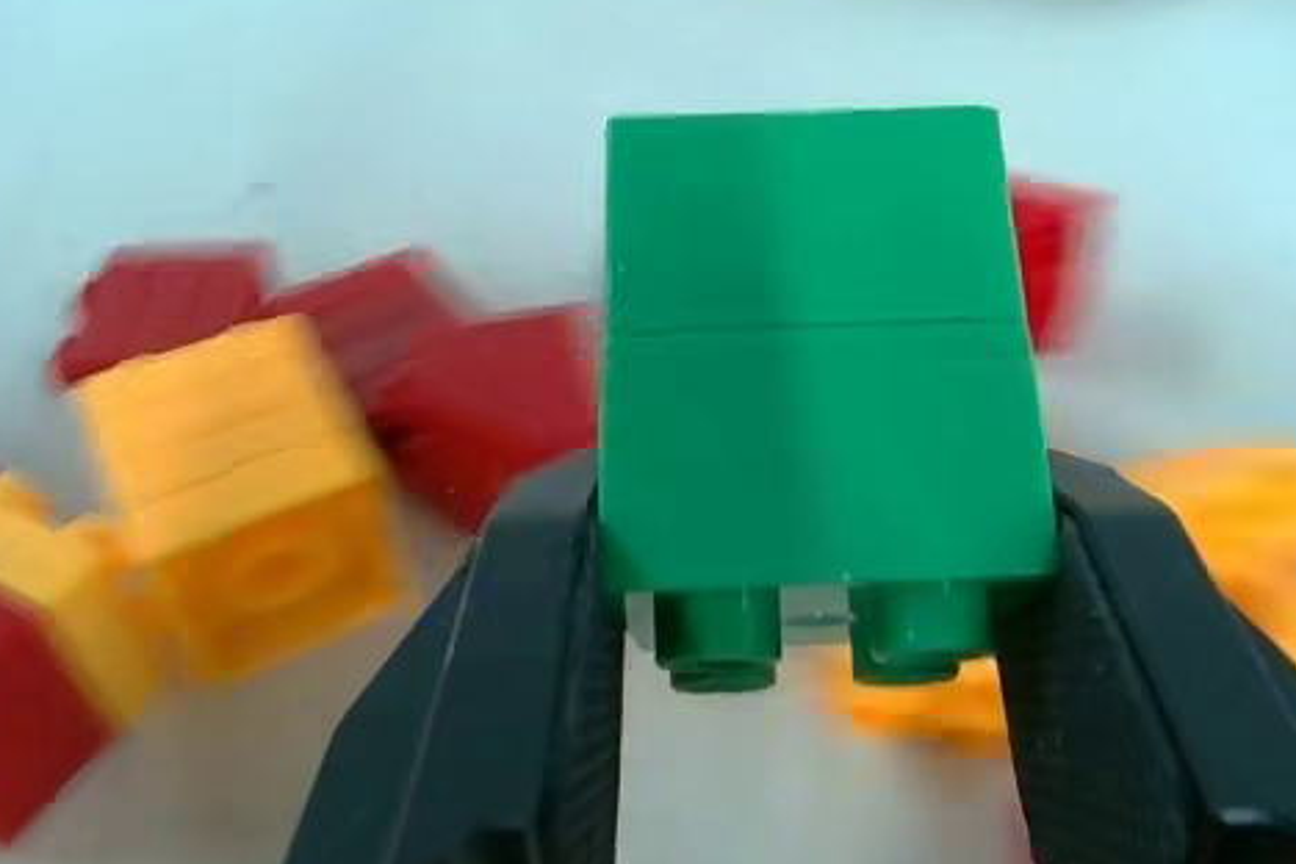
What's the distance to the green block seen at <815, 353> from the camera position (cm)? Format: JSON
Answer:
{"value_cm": 8.5}
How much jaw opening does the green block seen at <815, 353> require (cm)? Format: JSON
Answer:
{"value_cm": 3.3}
